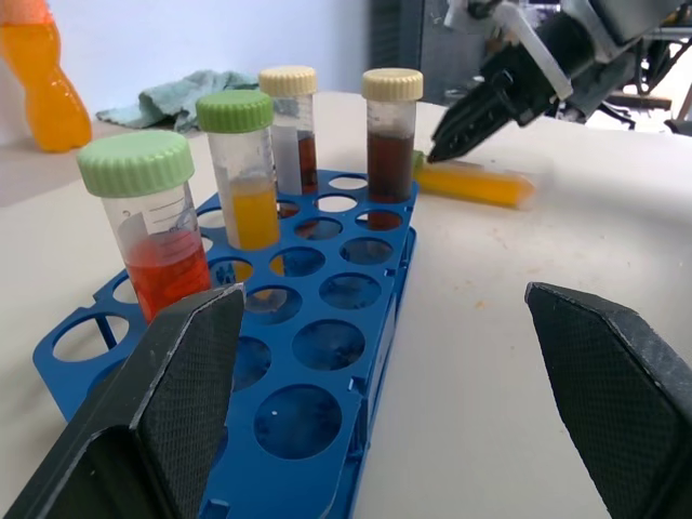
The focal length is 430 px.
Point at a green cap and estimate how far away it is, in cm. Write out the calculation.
Location: (137, 162)
Edges: (82, 176), (189, 152)
Apparent size = sqrt((189 - 82)^2 + (176 - 152)^2) = 110 px
True size: about 3.2 cm
Distance from the camera = focal length * true size / apparent size = 430 * 3.2 / 110 = 12.5 cm
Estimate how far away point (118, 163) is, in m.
0.126
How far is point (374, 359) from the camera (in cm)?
16.5
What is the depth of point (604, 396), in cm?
7.1
